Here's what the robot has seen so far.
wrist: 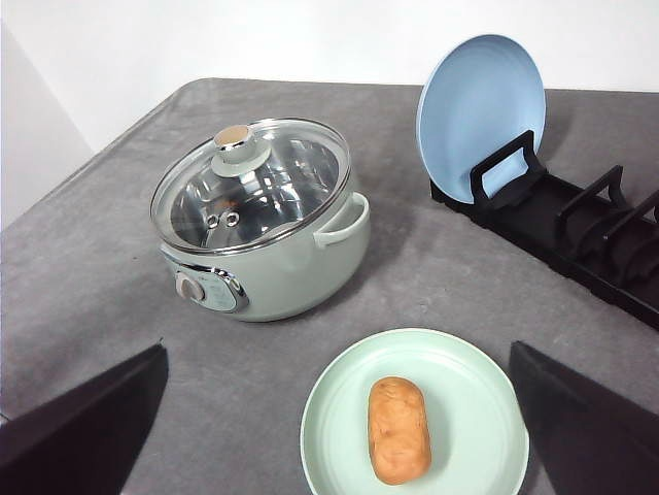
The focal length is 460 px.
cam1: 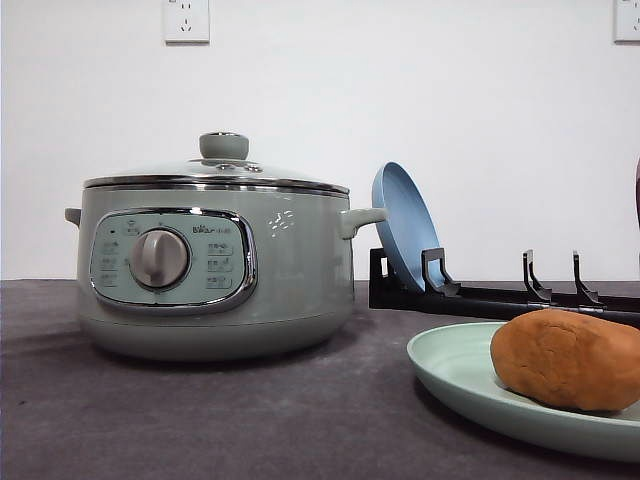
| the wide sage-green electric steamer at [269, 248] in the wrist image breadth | 8.7 in |
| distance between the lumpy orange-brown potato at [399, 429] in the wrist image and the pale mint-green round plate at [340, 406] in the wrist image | 3.4 in |
